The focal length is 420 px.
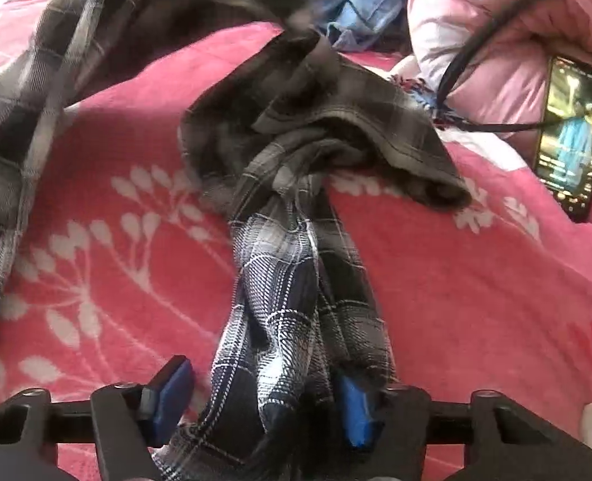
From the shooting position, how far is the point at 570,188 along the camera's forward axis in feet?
1.136

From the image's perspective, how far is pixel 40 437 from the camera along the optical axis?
0.213ft

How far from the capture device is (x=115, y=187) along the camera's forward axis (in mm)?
216

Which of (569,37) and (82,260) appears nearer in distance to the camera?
(82,260)

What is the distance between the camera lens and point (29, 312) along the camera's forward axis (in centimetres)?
15.0

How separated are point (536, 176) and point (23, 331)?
41.7 cm

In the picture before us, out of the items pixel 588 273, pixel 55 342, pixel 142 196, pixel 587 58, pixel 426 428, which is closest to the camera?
pixel 426 428

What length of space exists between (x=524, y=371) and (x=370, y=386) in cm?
14.0

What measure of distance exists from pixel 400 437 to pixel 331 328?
0.234 feet

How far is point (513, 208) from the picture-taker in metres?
0.298

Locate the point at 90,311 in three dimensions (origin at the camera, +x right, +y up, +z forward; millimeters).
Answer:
(-86, -29, 159)

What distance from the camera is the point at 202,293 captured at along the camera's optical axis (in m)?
0.179

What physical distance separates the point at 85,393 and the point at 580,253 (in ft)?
1.165

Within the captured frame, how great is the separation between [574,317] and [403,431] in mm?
226

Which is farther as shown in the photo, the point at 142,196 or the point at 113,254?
the point at 142,196

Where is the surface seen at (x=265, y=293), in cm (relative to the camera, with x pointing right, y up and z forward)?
(-1.0, -1.8, 13.8)

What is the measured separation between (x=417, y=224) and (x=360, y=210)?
0.123 ft

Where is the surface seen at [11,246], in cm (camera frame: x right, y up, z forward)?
(-12.9, -0.1, 15.9)

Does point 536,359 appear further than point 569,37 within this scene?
No

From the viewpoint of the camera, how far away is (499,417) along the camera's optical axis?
0.266ft

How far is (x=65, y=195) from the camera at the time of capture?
203 millimetres

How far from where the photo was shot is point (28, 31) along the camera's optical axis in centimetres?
39.8

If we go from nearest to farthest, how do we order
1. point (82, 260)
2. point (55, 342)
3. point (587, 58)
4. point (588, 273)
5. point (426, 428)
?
point (426, 428) < point (55, 342) < point (82, 260) < point (588, 273) < point (587, 58)
